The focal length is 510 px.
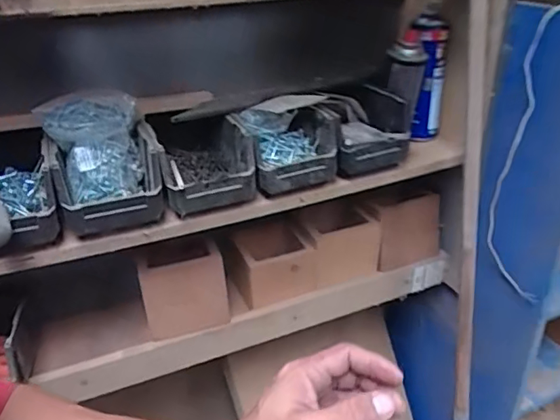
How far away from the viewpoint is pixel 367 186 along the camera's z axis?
818 millimetres

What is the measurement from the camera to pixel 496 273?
85.7 centimetres

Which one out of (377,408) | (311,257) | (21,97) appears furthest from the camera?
(311,257)

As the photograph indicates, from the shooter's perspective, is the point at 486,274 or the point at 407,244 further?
the point at 407,244

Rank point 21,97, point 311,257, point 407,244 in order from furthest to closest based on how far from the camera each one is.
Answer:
point 407,244 > point 311,257 > point 21,97

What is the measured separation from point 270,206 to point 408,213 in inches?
13.44

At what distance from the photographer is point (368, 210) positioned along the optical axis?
0.943m

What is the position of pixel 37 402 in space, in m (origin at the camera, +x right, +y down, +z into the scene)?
(-0.173, 0.137, 0.364)

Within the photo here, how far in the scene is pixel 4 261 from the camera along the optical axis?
640mm

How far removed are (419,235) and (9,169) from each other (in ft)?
2.370

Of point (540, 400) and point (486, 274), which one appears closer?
point (486, 274)

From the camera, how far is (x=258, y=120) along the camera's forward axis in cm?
80.3

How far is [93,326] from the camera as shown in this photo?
905 millimetres

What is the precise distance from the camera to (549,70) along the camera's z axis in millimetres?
749

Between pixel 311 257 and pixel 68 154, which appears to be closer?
pixel 68 154

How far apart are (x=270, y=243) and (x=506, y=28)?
1.758 ft

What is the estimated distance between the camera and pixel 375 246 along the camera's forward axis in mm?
960

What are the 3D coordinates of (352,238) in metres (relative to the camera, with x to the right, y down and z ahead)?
(0.133, 0.052, 0.939)

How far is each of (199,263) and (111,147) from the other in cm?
23.3

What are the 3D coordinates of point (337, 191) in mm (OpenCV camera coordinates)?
(90, -29, 805)

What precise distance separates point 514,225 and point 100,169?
672 millimetres

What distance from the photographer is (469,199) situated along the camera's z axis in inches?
32.18

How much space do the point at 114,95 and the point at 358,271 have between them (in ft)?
1.722
